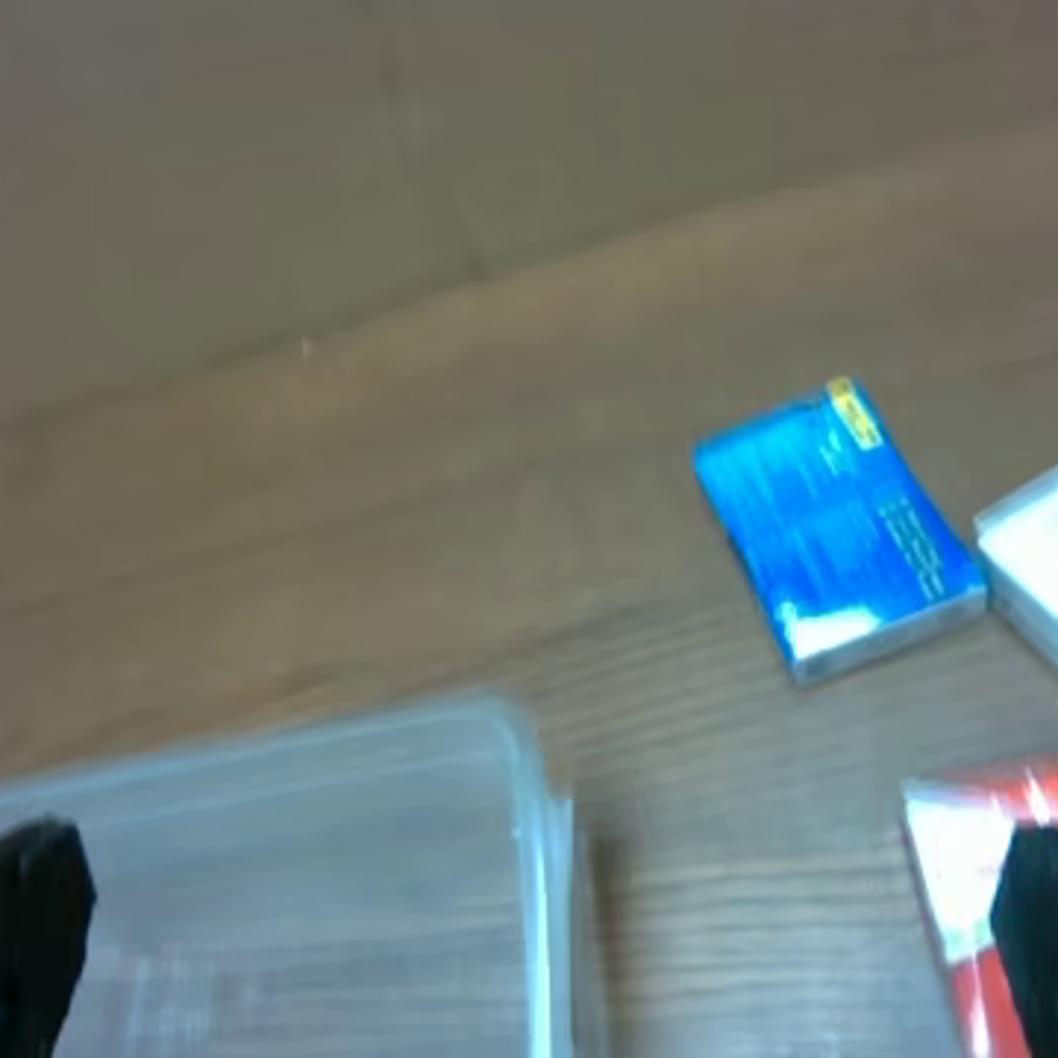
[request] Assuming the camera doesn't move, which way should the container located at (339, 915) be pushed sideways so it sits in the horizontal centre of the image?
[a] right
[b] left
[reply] [a]
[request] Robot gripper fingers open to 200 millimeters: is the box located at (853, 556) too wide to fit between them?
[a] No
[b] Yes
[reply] [a]
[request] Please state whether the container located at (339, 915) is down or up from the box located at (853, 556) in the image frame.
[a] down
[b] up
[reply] [a]
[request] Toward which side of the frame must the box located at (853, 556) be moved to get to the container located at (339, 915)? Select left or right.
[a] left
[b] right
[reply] [a]
